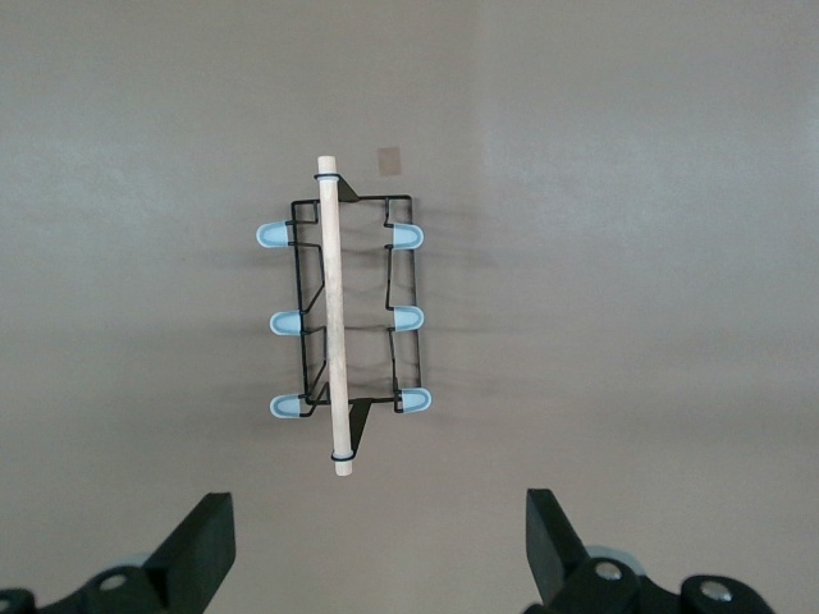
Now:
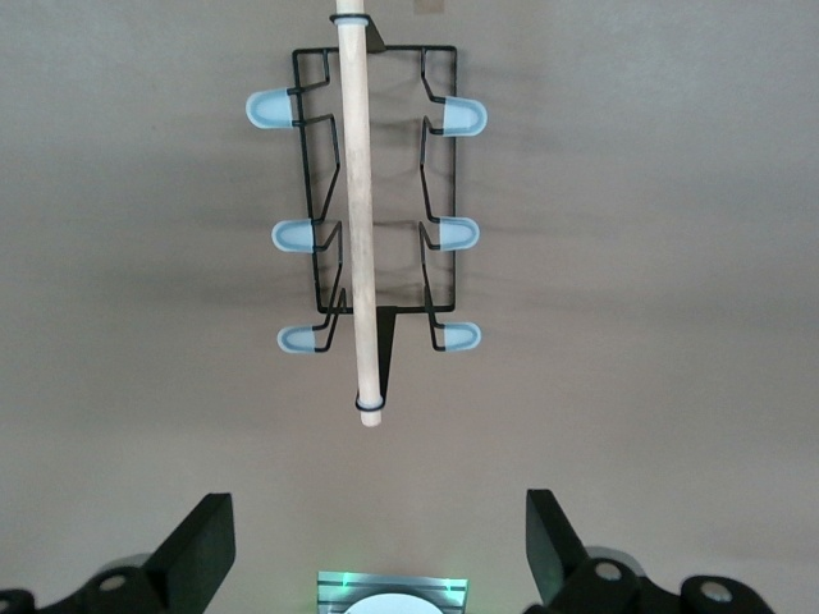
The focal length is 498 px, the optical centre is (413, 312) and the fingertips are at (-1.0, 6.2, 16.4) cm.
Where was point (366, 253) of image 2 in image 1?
[338, 331]
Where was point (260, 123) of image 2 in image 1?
[265, 244]
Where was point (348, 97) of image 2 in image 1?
[325, 224]
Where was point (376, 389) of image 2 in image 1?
[348, 442]
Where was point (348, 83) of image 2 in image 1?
[325, 215]
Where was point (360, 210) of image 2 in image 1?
[333, 299]
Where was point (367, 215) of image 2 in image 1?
[339, 303]
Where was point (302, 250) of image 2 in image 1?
[292, 334]
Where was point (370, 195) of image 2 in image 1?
[341, 289]
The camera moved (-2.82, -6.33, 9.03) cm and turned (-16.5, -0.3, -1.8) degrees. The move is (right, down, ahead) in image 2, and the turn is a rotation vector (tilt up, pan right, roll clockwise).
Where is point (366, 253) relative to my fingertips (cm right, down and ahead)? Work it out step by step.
Same point in image 1: (338, 331)
Lens distortion: small
Corrected for the turn = (338, 331) rotated by (16.5, 0.3, 1.8) degrees = (340, 183)
Shift in y = 183 - 253 = -70 px
Pixels from centre = 183 - 312 = -129 px
Depth = (focal length * move down - pixels from centre * move ahead) / shift = (498 * (-6.33) - (-129) * 9.03) / (-70) = (-3152.34 - (-1164.87)) / (-70) = -1987.47 / (-70) = 28.4 cm
Right of the camera = (x - centre x) * depth / focal length = (366 - 413) * 28.4 / 498 = -2.7 cm
Down from the camera = (y - centre y) * depth / focal length = (253 - 312) * 28.4 / 498 = -3.4 cm
From the fingertips = (right, down, depth) - fingertips = (-2.7, -3.4, 28.4) - (-1.0, 6.2, 16.4) = (-1.7, -9.6, 12.0) cm
Is that point where the fingertips would close? no
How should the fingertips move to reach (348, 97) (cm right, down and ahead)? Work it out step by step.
Same point in image 1: (325, 224)
Lens distortion: small
Corrected for the turn = (325, 224) rotated by (16.5, 0.3, 1.8) degrees = (324, 61)
Shift in y = 61 - 97 = -36 px
Pixels from centre = 61 - 312 = -251 px
Depth = (focal length * move down - pixels from centre * move ahead) / shift = (498 * (-6.33) - (-251) * 9.03) / (-36) = (-3152.34 - (-2266.53)) / (-36) = -885.81 / (-36) = 24.6 cm
Right of the camera = (x - centre x) * depth / focal length = (348 - 413) * 24.6 / 498 = -3.2 cm
Down from the camera = (y - centre y) * depth / focal length = (97 - 312) * 24.6 / 498 = -10.6 cm
From the fingertips = (right, down, depth) - fingertips = (-3.2, -10.6, 24.6) - (-1.0, 6.2, 16.4) = (-2.2, -16.8, 8.2) cm
Is that point where the fingertips would close? no
